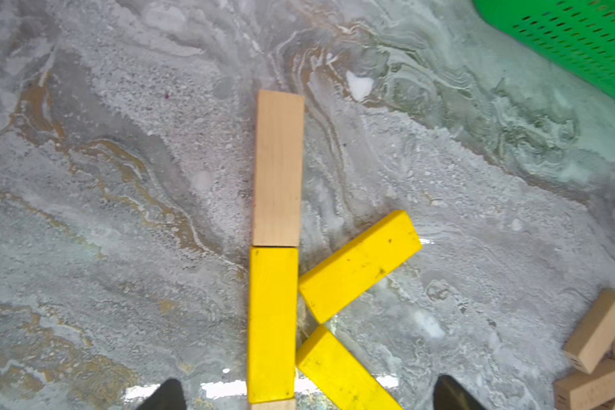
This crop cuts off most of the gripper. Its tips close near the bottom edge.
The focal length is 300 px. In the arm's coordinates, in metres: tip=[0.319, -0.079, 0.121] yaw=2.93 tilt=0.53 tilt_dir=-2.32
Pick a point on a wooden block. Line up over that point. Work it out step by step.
Wooden block: at (278, 107)
Spot straight below the gripper: (266, 304)
Error right in the image ≈ 0.008 m
Error up in the image ≈ 0.114 m
Image right, in the arm's axes = (cos(yaw), sin(yaw)) = (cos(2.93), sin(2.93)) = (-0.978, 0.210)
Image up, in the arm's axes = (-sin(yaw), cos(yaw)) = (-0.210, -0.978)
Move = error right · image right + error up · image up = 0.008 · (-0.978, 0.210) + 0.114 · (-0.210, -0.978) = (-0.032, -0.110) m
Target = tip + move = (0.319, -0.079) + (-0.032, -0.110) = (0.287, -0.189) m
Distance to move = √((-0.032)² + (-0.110)²) = 0.115 m
Lined up already (within 0.02 m)? 0.115 ≥ 0.02, so no
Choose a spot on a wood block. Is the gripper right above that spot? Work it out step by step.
Wood block: at (581, 391)
Spot straight below the gripper: (266, 304)
Error right in the image ≈ 0.280 m
Error up in the image ≈ -0.095 m
Image right, in the arm's axes = (cos(yaw), sin(yaw)) = (cos(2.93), sin(2.93)) = (-0.978, 0.210)
Image up, in the arm's axes = (-sin(yaw), cos(yaw)) = (-0.210, -0.978)
Move = error right · image right + error up · image up = 0.280 · (-0.978, 0.210) + (-0.095) · (-0.210, -0.978) = (-0.254, 0.152) m
Target = tip + move = (0.319, -0.079) + (-0.254, 0.152) = (0.065, 0.073) m
Distance to move = √((-0.254)² + 0.152²) = 0.296 m
Lined up (within 0.02 m)? 0.296 ≥ 0.02, so no
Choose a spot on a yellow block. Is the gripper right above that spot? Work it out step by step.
Yellow block: at (326, 362)
Spot straight below the gripper: (266, 304)
Error right in the image ≈ 0.040 m
Error up in the image ≈ -0.039 m
Image right, in the arm's axes = (cos(yaw), sin(yaw)) = (cos(2.93), sin(2.93)) = (-0.978, 0.210)
Image up, in the arm's axes = (-sin(yaw), cos(yaw)) = (-0.210, -0.978)
Move = error right · image right + error up · image up = 0.040 · (-0.978, 0.210) + (-0.039) · (-0.210, -0.978) = (-0.031, 0.047) m
Target = tip + move = (0.319, -0.079) + (-0.031, 0.047) = (0.288, -0.032) m
Distance to move = √((-0.031)² + 0.047²) = 0.056 m
Lined up (within 0.02 m)? 0.056 ≥ 0.02, so no
